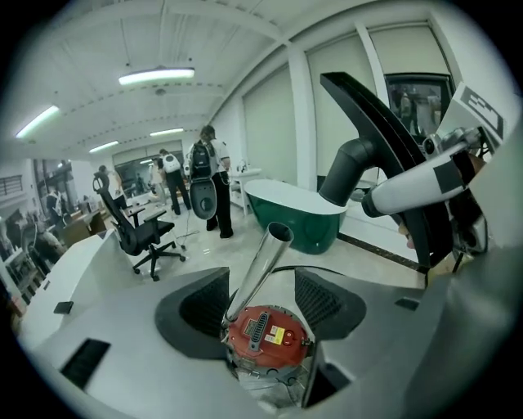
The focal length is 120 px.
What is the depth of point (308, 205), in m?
1.44
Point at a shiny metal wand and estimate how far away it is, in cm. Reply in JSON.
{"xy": [257, 271], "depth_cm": 15.1}
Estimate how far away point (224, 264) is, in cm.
117.8
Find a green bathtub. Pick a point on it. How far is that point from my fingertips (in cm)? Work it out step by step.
Where the fingertips would meet: pixel (271, 263), depth ≈ 11.0 cm
Green bathtub: pixel (297, 215), depth ≈ 108.0 cm
Forward = object depth − fingertip depth = 108.0 − 11.0 = 97.0 cm
Right of the fingertips ≈ 30.2 cm
Down from the fingertips ≈ 2.4 cm
Distance = √(forward² + right² + down²) = √(97.0² + 30.2² + 2.4²) = 101.6 cm
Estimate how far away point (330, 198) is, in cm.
11.8
